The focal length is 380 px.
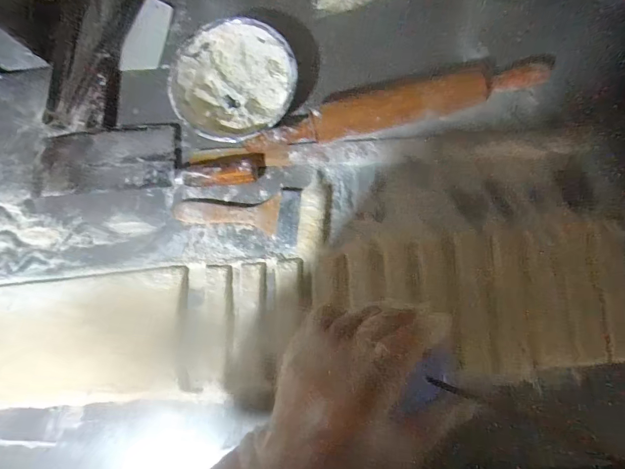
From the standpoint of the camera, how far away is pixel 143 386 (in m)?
0.476

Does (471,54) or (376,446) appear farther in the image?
(471,54)

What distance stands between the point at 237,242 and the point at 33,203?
0.275 metres

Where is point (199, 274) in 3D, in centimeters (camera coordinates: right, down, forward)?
(-14.2, 5.1, 48.0)

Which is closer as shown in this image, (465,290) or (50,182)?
(465,290)

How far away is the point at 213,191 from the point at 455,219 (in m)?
0.311

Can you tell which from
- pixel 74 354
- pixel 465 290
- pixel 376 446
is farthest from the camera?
pixel 74 354

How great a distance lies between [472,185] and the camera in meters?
0.466

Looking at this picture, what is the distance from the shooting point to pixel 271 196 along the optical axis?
1.595 ft

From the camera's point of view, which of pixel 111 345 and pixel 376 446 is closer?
pixel 376 446

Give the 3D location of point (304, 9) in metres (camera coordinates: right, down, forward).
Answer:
(-0.010, -0.317, 0.530)

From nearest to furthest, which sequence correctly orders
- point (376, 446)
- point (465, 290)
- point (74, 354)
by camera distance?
point (376, 446), point (465, 290), point (74, 354)

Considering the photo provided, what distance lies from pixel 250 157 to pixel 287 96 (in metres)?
0.089

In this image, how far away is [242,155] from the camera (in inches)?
18.86

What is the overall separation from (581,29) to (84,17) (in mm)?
628

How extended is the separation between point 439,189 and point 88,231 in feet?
1.501

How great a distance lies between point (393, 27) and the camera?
0.532 m

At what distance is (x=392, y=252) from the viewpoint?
0.467 m

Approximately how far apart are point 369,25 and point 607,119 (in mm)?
327

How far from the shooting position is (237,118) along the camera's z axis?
48.2cm

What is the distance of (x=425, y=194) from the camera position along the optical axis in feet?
1.575

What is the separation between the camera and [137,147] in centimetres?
50.4

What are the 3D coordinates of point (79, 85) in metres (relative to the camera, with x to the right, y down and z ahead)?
(-0.323, -0.206, 0.535)
